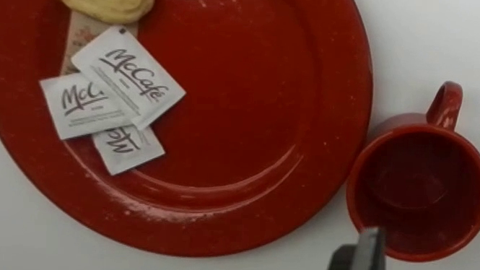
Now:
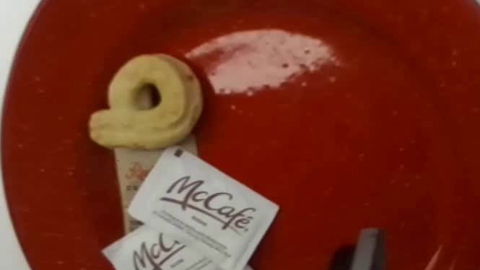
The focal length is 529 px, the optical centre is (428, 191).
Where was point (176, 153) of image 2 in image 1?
[120, 30]
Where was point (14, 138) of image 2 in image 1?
out of view
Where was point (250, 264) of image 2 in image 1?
[151, 125]
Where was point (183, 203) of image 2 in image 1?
[116, 68]
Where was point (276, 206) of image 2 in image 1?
[183, 91]
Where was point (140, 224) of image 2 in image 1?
[76, 71]
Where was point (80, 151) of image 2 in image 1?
[46, 4]
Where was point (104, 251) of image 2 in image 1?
[41, 82]
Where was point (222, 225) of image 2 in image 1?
[140, 92]
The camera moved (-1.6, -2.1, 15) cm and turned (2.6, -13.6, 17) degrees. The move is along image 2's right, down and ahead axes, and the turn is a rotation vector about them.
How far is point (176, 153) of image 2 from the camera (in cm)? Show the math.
In image 1: (120, 30)
Lens distortion: small
With the camera's turn undone = (120, 30) rotated by (-2.6, 13.6, -17) degrees = (245, 139)
Disparity in x = 245 - 176 = 69 px
Pixels from centre = 245 - 428 = -183 px
Depth = (focal length * move right - pixels from centre * move ahead) / disparity = (529 * (-1.6) - (-183) * 15) / 69 = (-846.4 - (-2745)) / 69 = 1898.6 / 69 = 27.5 cm
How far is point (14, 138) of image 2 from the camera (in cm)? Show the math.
In image 1: out of view, so can't triangulate
Depth by eye ~ 25.7 cm
